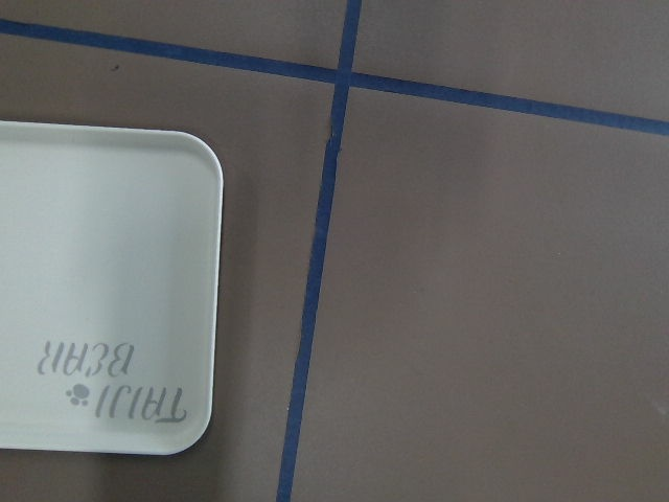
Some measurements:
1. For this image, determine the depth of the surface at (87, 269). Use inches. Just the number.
13.5
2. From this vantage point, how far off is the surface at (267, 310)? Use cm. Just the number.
35.0
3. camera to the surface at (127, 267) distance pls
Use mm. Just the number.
343
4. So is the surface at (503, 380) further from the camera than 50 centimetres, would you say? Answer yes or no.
no
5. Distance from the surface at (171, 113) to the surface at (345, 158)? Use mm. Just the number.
128
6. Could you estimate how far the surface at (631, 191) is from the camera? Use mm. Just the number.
364
